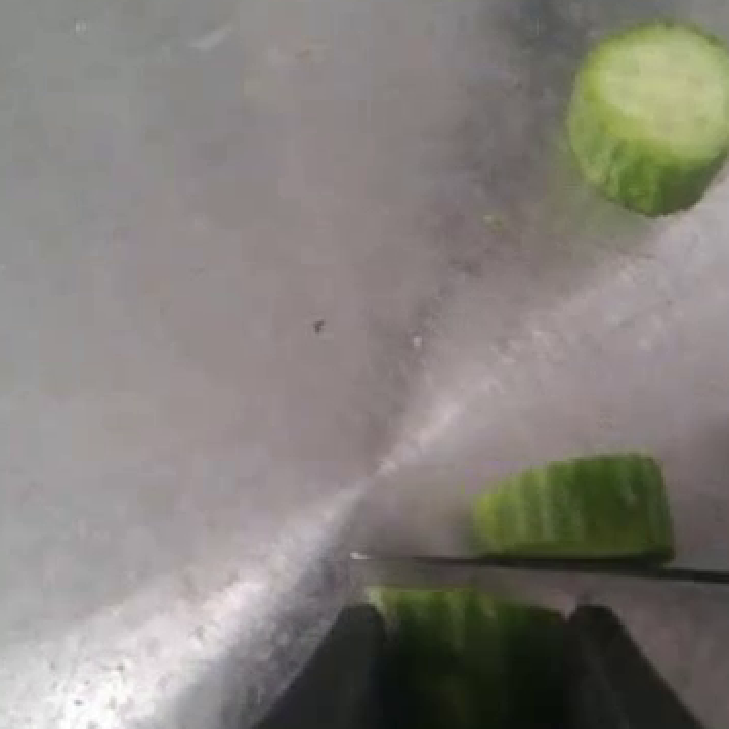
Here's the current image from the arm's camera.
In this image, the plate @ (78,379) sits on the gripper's left.
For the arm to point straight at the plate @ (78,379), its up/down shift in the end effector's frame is 2.7 cm up.
